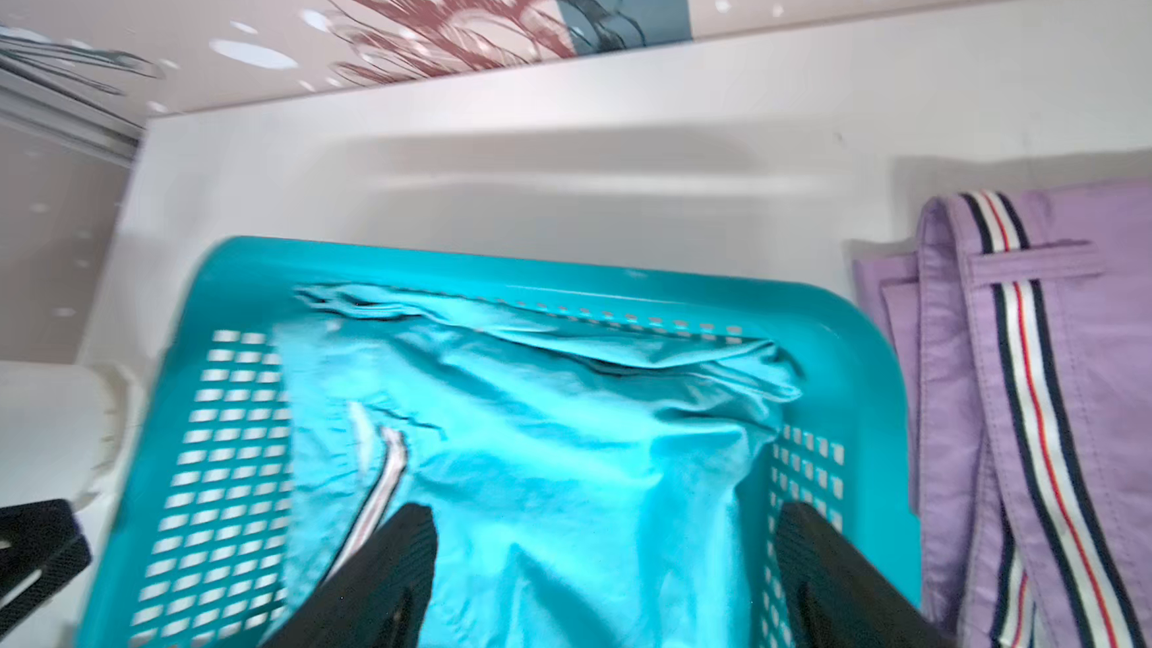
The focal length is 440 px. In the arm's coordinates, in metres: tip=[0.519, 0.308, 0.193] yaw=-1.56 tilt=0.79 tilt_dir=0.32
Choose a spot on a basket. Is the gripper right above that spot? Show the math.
Basket: pixel (188, 586)
Going straight down, the gripper lands at: (677, 464)
Offset right in the image ≈ -0.259 m
Offset up in the image ≈ -0.064 m
Image right, in the arm's axes = (cos(yaw), sin(yaw)) = (cos(-1.56), sin(-1.56)) = (0.011, -1.000)
Image up, in the arm's axes = (-sin(yaw), cos(yaw)) = (1.000, 0.011)
Move = offset right × image right + offset up × image up = -0.259 × (0.011, -1.000) + (-0.064) × (1.000, 0.011) = (-0.067, 0.258) m
Target = tip + move = (0.519, 0.308) + (-0.067, 0.258) = (0.452, 0.566) m
Distance to move = √((-0.067)² + 0.258²) = 0.267 m
Lined up (within 0.02 m)? 0.267 ≥ 0.02, so no
